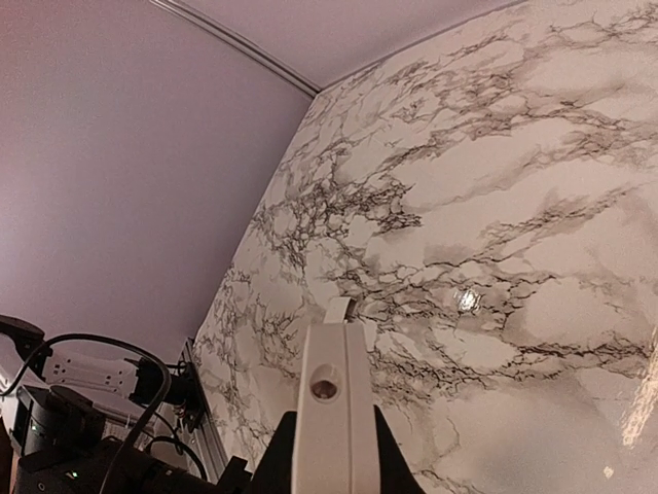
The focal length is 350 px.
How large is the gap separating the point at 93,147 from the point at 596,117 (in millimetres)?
888

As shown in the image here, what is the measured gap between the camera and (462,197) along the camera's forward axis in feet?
0.98

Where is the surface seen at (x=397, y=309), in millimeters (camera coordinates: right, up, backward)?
(69, -58, -311)

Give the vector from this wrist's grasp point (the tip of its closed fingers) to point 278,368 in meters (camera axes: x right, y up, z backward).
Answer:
(-0.057, -0.106, -0.336)

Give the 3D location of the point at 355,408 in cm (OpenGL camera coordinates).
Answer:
(0.7, -3.2, -6.5)

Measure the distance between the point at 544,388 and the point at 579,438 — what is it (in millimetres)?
40

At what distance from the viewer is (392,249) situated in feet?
1.16

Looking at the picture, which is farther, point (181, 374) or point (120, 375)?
point (181, 374)

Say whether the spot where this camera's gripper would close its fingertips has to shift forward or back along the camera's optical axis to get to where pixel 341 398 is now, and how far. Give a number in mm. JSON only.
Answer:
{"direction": "back", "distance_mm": 27}

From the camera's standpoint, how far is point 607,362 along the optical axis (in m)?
0.14

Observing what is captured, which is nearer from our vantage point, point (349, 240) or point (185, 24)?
point (349, 240)

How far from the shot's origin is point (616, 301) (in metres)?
0.15

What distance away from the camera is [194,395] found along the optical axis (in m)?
0.62

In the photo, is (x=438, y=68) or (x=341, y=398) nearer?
(x=341, y=398)

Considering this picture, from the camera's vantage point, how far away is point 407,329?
0.949 ft

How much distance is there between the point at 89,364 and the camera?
18.21 inches

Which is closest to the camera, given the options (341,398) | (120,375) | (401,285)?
(341,398)

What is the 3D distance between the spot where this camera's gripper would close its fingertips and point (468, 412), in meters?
0.16

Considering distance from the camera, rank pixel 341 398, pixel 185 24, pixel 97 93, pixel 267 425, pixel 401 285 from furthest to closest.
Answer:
pixel 185 24 → pixel 97 93 → pixel 267 425 → pixel 401 285 → pixel 341 398

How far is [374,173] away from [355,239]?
0.307 ft

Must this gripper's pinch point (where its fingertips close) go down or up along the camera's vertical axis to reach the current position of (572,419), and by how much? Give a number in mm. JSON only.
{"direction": "down", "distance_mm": 47}

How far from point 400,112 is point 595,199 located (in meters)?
0.32

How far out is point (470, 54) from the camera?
375 millimetres

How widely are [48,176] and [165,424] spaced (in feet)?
2.09

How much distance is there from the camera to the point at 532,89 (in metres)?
0.27

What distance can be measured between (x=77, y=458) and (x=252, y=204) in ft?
2.41

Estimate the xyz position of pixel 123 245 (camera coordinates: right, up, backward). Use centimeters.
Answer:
(-46.0, -0.2, -74.1)
